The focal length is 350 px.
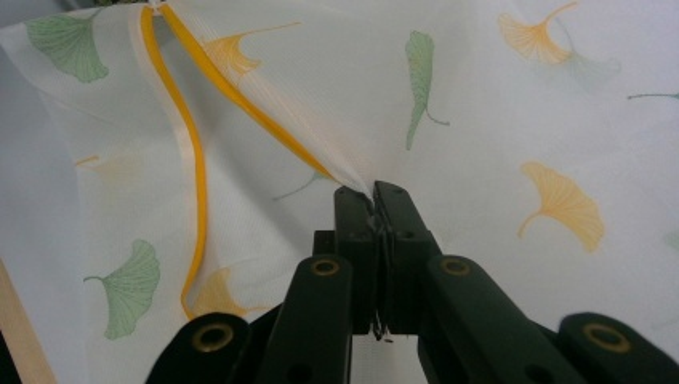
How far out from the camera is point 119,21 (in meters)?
0.227

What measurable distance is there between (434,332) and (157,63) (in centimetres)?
24.3

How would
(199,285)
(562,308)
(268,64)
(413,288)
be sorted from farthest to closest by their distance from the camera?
(268,64)
(199,285)
(562,308)
(413,288)

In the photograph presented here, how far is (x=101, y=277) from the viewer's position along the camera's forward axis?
0.212 metres

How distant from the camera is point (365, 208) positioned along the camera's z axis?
0.109 m

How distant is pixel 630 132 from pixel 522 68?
0.074 metres

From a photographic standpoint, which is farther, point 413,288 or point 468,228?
point 468,228

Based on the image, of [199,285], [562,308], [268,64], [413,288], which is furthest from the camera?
[268,64]

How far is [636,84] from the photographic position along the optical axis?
8.61 inches

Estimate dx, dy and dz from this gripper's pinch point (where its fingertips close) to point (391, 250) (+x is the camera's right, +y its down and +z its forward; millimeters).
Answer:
(4, 7, -29)

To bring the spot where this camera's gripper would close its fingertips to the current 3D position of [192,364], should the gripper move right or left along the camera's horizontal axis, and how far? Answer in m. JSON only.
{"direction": "left", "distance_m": 0.031}

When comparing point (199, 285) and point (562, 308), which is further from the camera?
point (199, 285)

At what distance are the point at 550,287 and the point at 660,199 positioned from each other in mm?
82

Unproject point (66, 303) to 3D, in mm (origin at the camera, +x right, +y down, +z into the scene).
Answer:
(-167, 68, 211)

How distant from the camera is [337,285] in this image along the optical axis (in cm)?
6.9

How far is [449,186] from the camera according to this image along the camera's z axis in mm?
209

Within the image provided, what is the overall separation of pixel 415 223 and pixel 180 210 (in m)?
0.179

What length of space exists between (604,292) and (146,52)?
30.5cm

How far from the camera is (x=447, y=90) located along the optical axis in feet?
0.762

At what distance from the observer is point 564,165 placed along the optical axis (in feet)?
0.674

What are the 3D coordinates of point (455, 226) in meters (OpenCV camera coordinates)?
(0.067, 0.020, 0.200)

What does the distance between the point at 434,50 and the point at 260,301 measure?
0.203 meters

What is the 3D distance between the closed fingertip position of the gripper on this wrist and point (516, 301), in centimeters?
12.2

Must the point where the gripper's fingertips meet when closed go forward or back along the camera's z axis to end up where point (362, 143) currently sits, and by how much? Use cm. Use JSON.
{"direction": "forward", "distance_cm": 10.9}

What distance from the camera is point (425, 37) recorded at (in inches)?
9.85

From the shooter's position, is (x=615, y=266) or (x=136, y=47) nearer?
(x=615, y=266)

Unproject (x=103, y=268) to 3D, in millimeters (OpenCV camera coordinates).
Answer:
(-146, 47, 214)
